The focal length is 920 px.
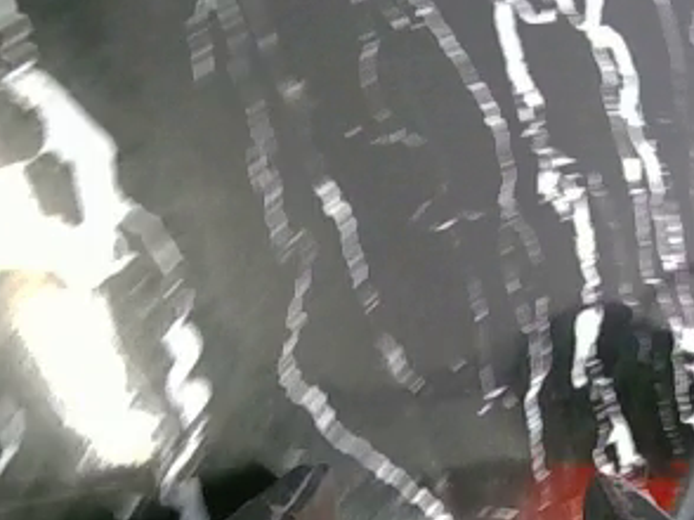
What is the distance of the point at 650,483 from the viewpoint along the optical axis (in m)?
0.266

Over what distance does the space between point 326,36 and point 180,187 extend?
0.146 feet

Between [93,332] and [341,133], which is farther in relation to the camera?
[341,133]

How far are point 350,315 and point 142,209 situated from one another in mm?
46

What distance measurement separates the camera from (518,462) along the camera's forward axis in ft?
0.673

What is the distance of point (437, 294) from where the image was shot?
7.30 inches

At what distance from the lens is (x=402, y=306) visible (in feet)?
0.578

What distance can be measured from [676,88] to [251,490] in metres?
0.217

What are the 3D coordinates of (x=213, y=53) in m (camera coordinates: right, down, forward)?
(-0.019, -0.030, 0.146)

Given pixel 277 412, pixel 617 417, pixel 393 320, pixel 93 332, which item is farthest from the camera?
pixel 617 417

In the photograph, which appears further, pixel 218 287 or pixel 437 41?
pixel 437 41

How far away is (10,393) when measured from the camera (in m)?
0.115

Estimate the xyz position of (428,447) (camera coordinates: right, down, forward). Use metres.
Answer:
(0.016, 0.037, 0.179)

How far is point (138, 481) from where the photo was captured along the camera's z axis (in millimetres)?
127

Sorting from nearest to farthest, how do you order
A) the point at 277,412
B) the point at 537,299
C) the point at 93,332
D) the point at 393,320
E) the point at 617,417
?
the point at 93,332 < the point at 277,412 < the point at 393,320 < the point at 537,299 < the point at 617,417

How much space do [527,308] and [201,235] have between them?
0.098 m

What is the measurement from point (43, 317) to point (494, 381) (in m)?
0.108

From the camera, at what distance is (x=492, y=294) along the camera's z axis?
0.662 feet

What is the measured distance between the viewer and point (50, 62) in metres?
0.125

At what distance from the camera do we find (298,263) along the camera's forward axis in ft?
0.510

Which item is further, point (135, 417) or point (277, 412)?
point (277, 412)

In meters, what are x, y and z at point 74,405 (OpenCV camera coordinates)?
(-0.035, 0.019, 0.122)
